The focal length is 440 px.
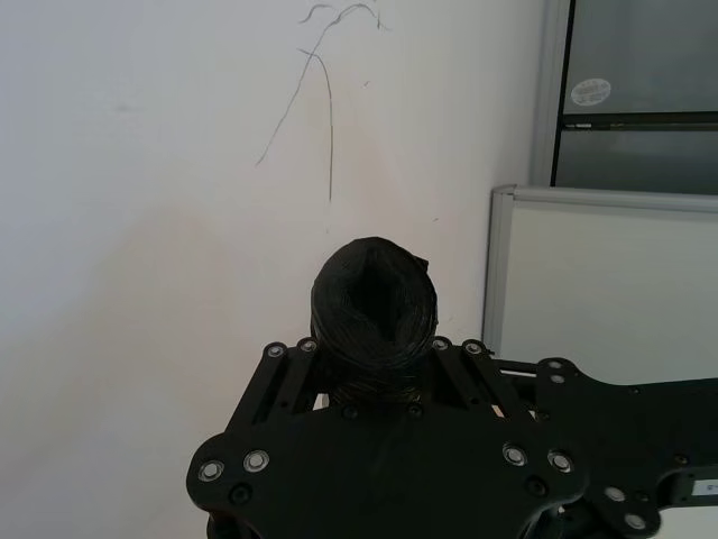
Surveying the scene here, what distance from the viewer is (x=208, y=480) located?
0.344 ft

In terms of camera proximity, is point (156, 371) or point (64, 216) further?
point (156, 371)

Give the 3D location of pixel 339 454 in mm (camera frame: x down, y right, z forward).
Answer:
(45, -5, 109)

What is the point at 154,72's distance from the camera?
0.20 meters

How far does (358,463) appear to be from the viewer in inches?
4.15

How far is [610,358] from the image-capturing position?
75.3 centimetres

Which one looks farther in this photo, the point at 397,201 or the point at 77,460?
the point at 397,201

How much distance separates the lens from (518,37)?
2.366 ft

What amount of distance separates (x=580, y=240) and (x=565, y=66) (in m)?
0.56

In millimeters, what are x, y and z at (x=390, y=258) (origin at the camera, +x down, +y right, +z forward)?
(-4, 11, 153)

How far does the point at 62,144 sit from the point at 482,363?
0.588 ft

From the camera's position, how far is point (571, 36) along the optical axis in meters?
1.02

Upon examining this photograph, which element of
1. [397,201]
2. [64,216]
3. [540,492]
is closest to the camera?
[540,492]

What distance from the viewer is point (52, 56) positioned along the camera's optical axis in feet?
0.53

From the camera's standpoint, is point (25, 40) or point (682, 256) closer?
point (25, 40)

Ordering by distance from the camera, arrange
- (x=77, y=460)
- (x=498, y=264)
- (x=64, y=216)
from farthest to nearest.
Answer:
(x=498, y=264)
(x=77, y=460)
(x=64, y=216)

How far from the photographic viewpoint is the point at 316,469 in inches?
4.14

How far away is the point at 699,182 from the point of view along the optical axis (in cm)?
99.5

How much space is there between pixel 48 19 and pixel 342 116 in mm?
198

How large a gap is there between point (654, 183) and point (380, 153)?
3.109 feet

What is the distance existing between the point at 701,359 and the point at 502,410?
29.88 inches

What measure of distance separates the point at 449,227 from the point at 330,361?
475 millimetres

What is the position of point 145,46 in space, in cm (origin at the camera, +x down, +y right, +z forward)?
(-9.8, -9.2, 19.0)
